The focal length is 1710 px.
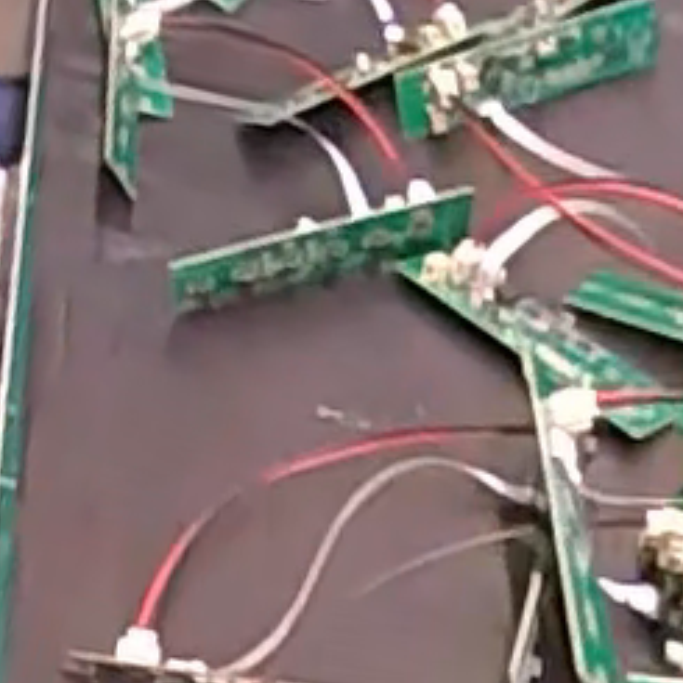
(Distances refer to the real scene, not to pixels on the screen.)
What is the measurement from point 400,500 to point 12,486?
0.326ft

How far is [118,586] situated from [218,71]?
172 mm

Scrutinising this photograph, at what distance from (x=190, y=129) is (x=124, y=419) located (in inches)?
4.13

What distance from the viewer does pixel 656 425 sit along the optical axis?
0.410m

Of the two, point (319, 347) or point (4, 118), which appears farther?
point (4, 118)

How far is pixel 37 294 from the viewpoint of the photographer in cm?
46.3

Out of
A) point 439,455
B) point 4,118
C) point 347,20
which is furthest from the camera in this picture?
point 4,118

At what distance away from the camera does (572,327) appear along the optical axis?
43.1cm

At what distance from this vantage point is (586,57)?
48.2 centimetres

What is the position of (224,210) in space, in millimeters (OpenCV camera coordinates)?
(-35, -39, 505)

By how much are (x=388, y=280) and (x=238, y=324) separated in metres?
0.041

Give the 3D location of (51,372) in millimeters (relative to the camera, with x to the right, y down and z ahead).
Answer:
(-76, 8, 446)

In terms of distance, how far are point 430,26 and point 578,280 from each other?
0.323 ft

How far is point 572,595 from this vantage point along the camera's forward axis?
353 millimetres

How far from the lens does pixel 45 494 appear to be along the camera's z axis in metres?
0.420

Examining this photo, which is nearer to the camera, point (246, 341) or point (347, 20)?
point (246, 341)

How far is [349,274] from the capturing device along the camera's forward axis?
45.1 centimetres

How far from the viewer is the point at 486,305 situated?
1.416ft

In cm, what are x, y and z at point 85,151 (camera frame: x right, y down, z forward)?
(-7.3, -5.4, 48.5)

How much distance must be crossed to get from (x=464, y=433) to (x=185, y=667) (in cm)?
8.6

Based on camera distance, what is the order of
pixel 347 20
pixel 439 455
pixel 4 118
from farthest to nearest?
pixel 4 118 → pixel 347 20 → pixel 439 455

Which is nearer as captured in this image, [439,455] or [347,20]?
[439,455]

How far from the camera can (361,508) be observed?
390mm
